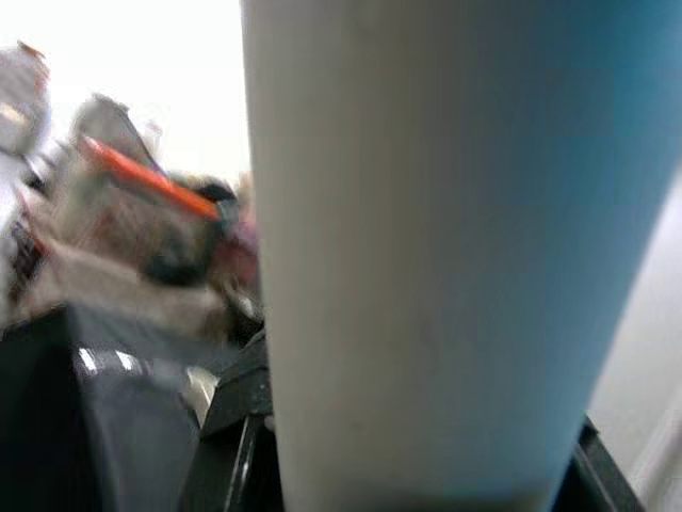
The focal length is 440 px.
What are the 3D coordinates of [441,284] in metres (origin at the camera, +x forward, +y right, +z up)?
(0.043, 0.010, -0.003)

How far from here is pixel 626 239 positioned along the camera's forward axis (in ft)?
0.15

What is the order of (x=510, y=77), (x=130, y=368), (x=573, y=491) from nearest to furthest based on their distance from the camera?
(x=510, y=77)
(x=573, y=491)
(x=130, y=368)

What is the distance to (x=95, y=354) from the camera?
670 millimetres

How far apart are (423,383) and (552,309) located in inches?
0.62

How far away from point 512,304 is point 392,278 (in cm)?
1.3

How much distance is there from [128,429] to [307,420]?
0.58 m

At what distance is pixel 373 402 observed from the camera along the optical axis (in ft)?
0.17

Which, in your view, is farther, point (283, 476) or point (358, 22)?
point (283, 476)

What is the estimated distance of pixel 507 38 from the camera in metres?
0.04

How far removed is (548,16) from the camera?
3.4 cm

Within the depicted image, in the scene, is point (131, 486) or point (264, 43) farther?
point (131, 486)

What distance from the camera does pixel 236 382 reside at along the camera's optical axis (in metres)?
0.08

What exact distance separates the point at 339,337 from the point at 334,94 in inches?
1.01

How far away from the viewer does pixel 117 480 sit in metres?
0.49

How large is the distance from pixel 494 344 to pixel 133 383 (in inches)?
27.73

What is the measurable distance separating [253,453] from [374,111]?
0.05 metres

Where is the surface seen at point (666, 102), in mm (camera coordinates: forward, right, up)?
(38, 29, 14)

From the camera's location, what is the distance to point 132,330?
33.04 inches

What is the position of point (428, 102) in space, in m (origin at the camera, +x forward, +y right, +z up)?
(0.038, 0.008, 0.013)

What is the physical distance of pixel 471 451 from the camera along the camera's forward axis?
0.05m

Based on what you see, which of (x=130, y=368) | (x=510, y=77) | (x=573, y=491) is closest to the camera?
(x=510, y=77)

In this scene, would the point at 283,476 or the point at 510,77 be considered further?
the point at 283,476
